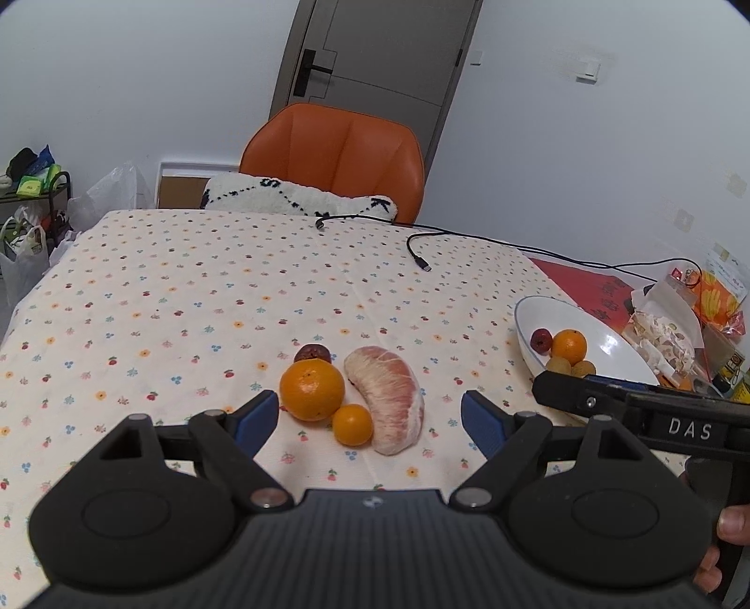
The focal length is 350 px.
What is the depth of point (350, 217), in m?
0.53
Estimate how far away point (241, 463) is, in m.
0.07
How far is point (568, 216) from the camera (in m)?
1.00
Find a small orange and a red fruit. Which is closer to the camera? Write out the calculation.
Small orange: at (353, 424), depth ≈ 19.5 cm
Red fruit: at (313, 352), depth ≈ 23.2 cm
Compare the depths: 19.5 < 23.2
Answer: small orange
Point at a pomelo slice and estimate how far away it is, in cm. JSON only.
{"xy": [389, 398], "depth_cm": 22.2}
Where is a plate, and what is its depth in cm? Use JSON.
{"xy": [605, 337], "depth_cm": 36.5}
